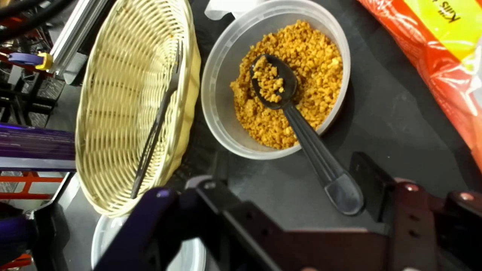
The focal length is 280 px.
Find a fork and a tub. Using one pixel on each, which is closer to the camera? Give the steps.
Fork: pixel (160, 118), depth: about 27.7 cm
Tub: pixel (220, 105), depth: about 24.2 cm
Compare the depths: 24.2 < 27.7
Closer: tub
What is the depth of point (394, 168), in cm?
18.5
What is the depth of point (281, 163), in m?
0.231
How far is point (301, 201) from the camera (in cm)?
21.8
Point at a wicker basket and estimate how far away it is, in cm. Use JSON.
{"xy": [112, 93], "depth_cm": 32.2}
